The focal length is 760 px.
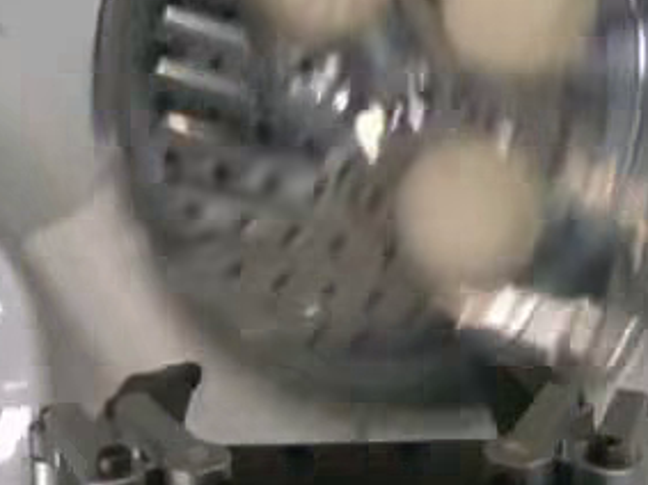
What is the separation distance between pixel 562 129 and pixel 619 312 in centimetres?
10.0

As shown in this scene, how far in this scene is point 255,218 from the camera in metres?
0.36

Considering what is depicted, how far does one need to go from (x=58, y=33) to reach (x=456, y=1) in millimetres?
248

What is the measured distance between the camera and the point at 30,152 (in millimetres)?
464

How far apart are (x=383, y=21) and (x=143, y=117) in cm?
12.4

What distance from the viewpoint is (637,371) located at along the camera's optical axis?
63.7 cm

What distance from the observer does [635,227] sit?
15.62 inches

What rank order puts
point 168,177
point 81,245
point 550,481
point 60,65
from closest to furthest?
1. point 550,481
2. point 81,245
3. point 168,177
4. point 60,65

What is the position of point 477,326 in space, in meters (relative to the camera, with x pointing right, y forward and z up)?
(0.079, 0.393, -0.043)

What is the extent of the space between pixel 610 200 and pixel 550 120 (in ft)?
0.18

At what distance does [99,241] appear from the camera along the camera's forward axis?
0.965 ft

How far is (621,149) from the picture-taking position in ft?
1.33

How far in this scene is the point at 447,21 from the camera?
0.36m

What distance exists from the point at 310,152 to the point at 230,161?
3.9 cm

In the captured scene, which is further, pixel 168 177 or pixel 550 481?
pixel 168 177

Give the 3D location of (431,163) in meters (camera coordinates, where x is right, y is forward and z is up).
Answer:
(0.052, 0.366, 0.039)

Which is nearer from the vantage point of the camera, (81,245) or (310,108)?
(81,245)

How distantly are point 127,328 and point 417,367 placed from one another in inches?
6.00

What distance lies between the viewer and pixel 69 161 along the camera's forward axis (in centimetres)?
47.1

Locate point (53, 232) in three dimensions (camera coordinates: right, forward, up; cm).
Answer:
(-10.5, 29.2, 0.4)

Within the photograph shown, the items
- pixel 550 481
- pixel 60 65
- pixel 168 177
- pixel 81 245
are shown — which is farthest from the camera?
pixel 60 65

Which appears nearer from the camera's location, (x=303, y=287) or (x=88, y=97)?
(x=303, y=287)

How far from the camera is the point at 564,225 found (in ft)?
1.32
